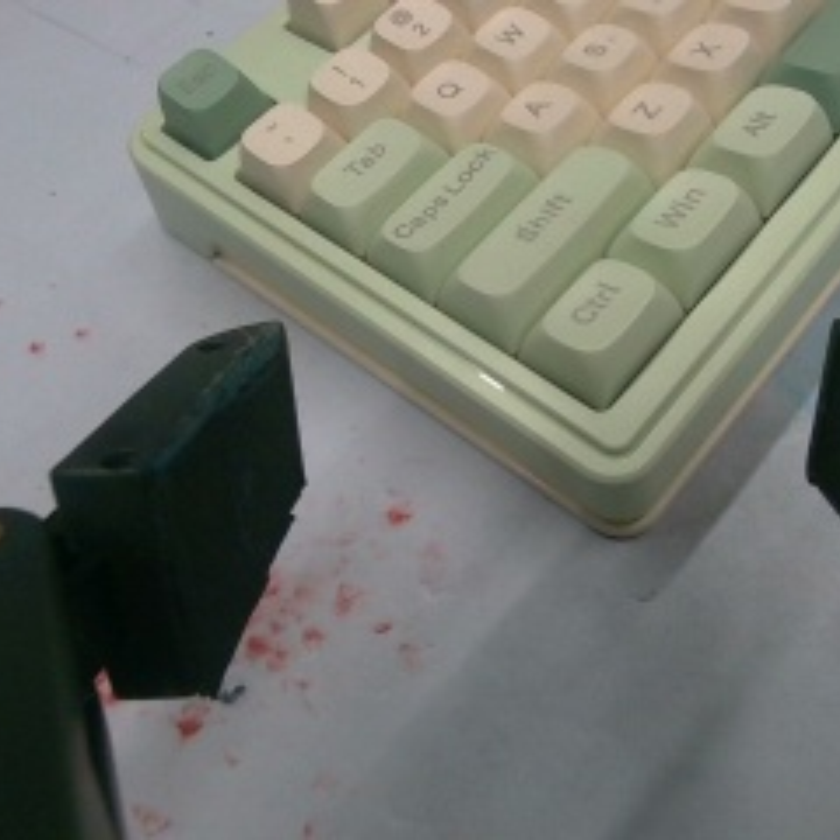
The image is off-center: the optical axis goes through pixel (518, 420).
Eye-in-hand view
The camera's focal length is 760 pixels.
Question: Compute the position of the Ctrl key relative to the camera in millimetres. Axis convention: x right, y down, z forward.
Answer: (13, -16, 119)

